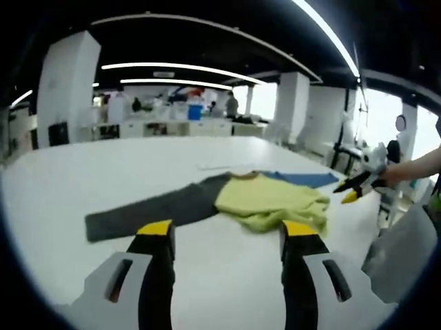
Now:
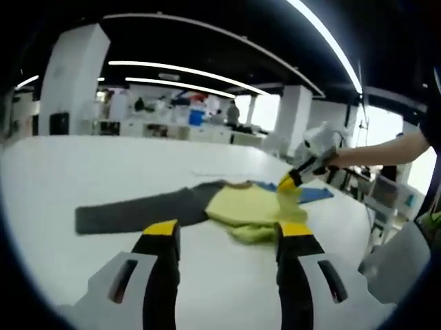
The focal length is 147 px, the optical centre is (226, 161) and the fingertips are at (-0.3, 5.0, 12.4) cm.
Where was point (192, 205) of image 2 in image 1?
[201, 200]
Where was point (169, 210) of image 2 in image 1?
[178, 207]
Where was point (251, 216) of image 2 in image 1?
[259, 206]
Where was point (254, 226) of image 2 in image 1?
[264, 214]
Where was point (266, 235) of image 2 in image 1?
[276, 221]
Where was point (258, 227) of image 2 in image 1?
[267, 215]
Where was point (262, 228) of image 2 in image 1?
[272, 216]
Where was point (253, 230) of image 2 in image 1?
[263, 218]
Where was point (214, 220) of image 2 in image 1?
[224, 212]
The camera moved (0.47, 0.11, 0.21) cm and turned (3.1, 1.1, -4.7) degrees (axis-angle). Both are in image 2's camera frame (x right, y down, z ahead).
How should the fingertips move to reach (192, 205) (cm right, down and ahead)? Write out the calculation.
Same point in image 1: (201, 200)
Lens distortion: small
With the camera's turn undone = (201, 200) rotated by (-3.1, -1.1, 4.7) degrees = (194, 206)
Disparity in x = 194 - 192 = 2 px, too small to triangulate
Depth ≈ 35.2 cm
Right of the camera ≈ -8.5 cm
Down from the camera ≈ 11.2 cm
Offset = (right, down, depth) - fingertips = (-8.5, 11.2, 35.2) - (-0.3, 5.0, 12.4) = (-8.2, 6.2, 22.8) cm
Would the fingertips close on that exact spot? no
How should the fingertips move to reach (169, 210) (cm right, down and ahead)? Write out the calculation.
Same point in image 1: (178, 207)
Lens distortion: small
With the camera's turn undone = (178, 207) rotated by (-3.1, -1.1, 4.7) degrees = (170, 212)
Disparity in y = 212 - 210 = 2 px, too small to triangulate
Depth ≈ 31.0 cm
Right of the camera ≈ -13.1 cm
Down from the camera ≈ 11.6 cm
Offset = (right, down, depth) - fingertips = (-13.1, 11.6, 31.0) - (-0.3, 5.0, 12.4) = (-12.8, 6.6, 18.6) cm
Would the fingertips close on that exact spot? no
